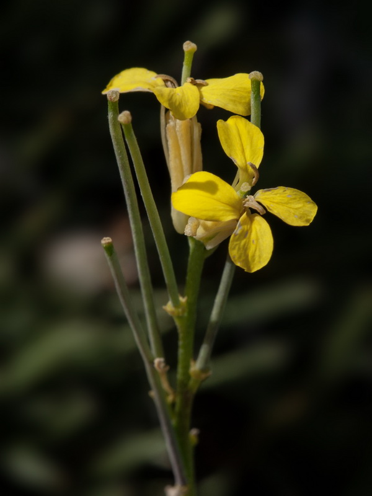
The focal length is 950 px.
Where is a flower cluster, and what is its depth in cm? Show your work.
Position in the image: (206, 188)
Opposite edges: (141, 67), (270, 257)
Size in pixels = sqrt((270 - 141)**2 + (257 - 67)**2) = 230 px
Real size ~ 3.2 cm
Depth = focal length * real size / size in pixels = 950 * 3.2 / 230 = 13.2 cm
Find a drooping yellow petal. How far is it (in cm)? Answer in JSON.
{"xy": [208, 198], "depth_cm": 12.7}
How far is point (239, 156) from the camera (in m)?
0.133
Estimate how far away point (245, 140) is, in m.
0.132
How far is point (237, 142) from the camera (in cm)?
13.2
